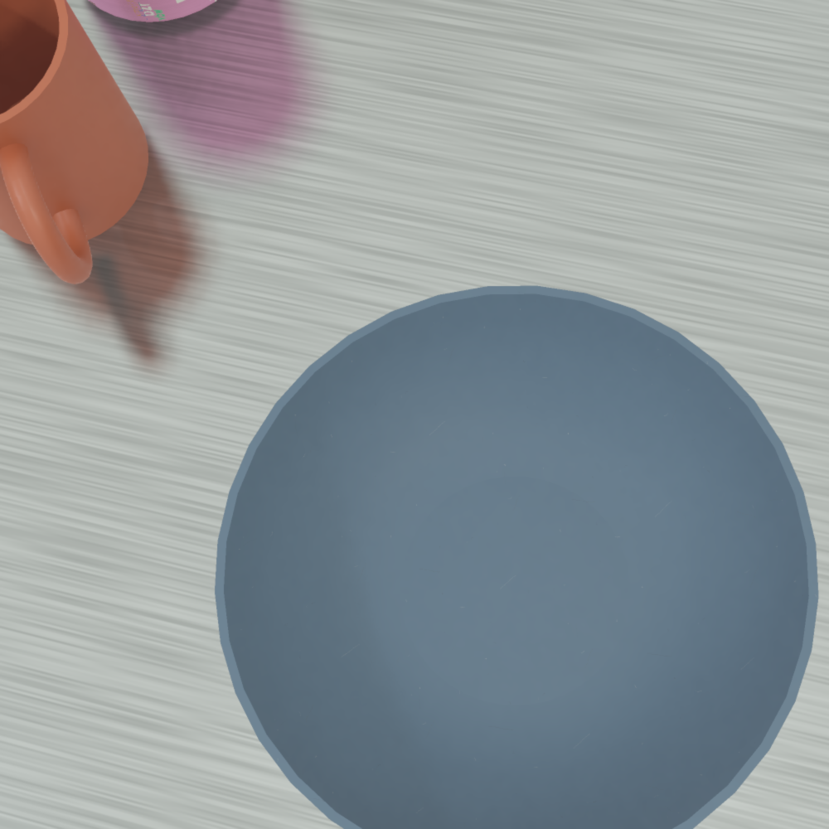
how far is it the mug located at 62,137 to the bowl located at 516,571
I need it in m. Roughly is fine. Answer in a sentence.
The segment joining the mug located at 62,137 and the bowl located at 516,571 has a length of 0.22 metres.
Please determine how far apart pixel 330,698 and pixel 585,688 are. I need it in m. Roughly is fine. Answer in a sentence.
In the real scene, pixel 330,698 and pixel 585,688 are separated by 0.09 metres, point to point.
Q: distance between pixel 809,627 and pixel 73,0? I need it in m. Roughly is fine. Tell me briefly.
Straight-line distance, pixel 809,627 to pixel 73,0: 0.38 metres.
Distance from pixel 345,793 to pixel 816,608? I need it in m. Roughly is fine. Answer in a sentence.
The distance separating pixel 816,608 and pixel 345,793 is roughly 0.16 metres.
whats closer to the camera the mug located at 62,137 or pixel 73,0
Answer in a sentence.
Looking at the mug located at 62,137 and pixel 73,0, the camera sits closer to the mug located at 62,137.
What's the distance from my viewpoint to the bowl located at 516,571? I need it in m. Roughly is fine. Answer in a sentence.
Relative to the camera, the bowl located at 516,571 sits at a depth of 0.50 metres.
